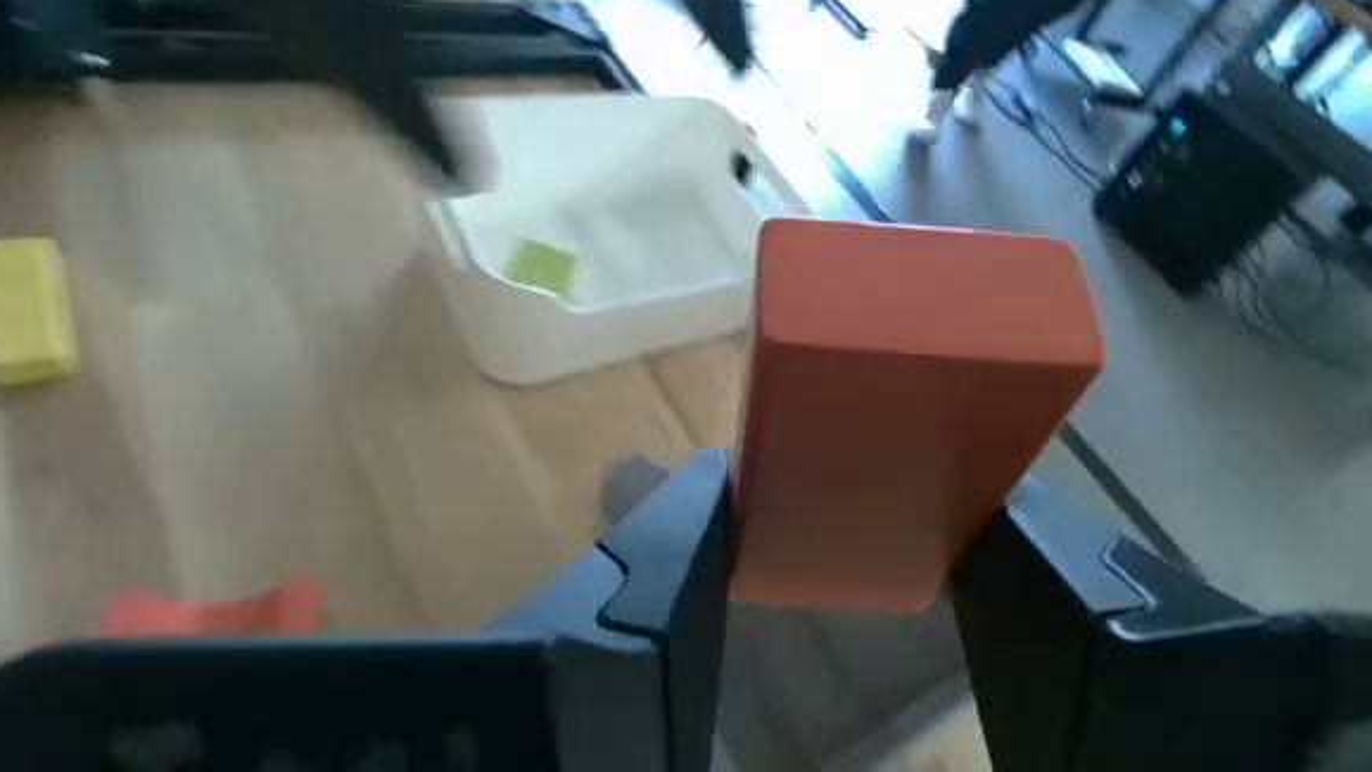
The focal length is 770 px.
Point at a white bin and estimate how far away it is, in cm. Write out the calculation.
Position in the image: (604, 262)
Endpoints: (587, 96), (650, 352)
Size in pixels = √((650 − 587)² + (352 − 96)²) = 264 px
True size ≈ 15.9 cm
Distance = focal length × true size ÷ size in pixels = 770 × 15.9 ÷ 264 = 46.4 cm
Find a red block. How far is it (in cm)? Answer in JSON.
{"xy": [912, 402], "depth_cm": 7.5}
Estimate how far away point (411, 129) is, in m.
0.109
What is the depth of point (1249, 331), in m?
2.775
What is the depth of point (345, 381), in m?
0.369
